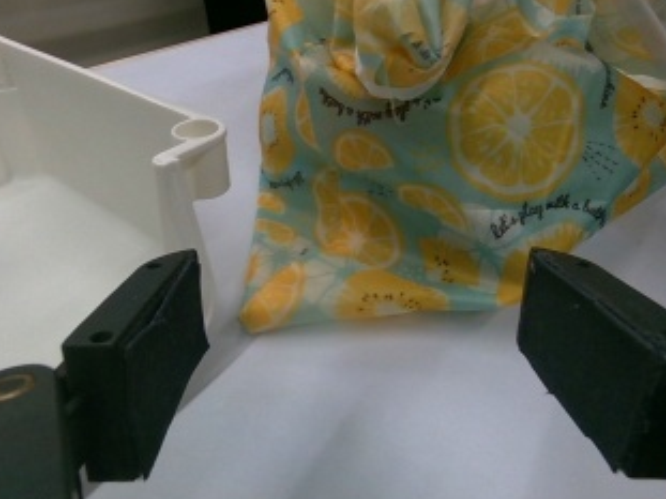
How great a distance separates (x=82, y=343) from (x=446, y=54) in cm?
13.7

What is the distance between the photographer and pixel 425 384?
0.611 ft

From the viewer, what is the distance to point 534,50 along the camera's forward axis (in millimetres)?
175

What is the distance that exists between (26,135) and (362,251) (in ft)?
0.687

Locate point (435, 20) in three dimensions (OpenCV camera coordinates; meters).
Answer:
(0.032, -0.073, 0.148)

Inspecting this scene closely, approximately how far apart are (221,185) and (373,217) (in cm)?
7.6

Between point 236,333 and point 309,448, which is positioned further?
point 236,333

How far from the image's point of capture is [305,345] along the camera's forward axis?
19.7 cm

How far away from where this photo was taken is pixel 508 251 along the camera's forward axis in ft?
0.602

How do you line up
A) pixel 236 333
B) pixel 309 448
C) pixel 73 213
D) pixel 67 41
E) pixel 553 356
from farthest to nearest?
1. pixel 67 41
2. pixel 73 213
3. pixel 236 333
4. pixel 309 448
5. pixel 553 356

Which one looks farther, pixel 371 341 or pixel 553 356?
pixel 371 341

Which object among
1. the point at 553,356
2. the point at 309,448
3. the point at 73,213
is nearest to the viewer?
the point at 553,356

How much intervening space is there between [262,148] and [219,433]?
153mm

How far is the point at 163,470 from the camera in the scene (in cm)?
15.5

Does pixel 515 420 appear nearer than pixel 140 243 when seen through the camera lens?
Yes

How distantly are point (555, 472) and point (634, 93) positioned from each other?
0.148m

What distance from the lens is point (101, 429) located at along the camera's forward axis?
0.223 ft

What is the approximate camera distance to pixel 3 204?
26.0cm

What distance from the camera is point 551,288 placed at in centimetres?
8.9

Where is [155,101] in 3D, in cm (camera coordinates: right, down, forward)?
(-7.0, -5.9, 18.1)

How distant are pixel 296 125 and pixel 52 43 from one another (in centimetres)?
159.4

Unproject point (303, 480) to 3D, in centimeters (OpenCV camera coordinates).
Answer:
(-1.0, 7.8, 15.5)

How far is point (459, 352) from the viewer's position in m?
0.199
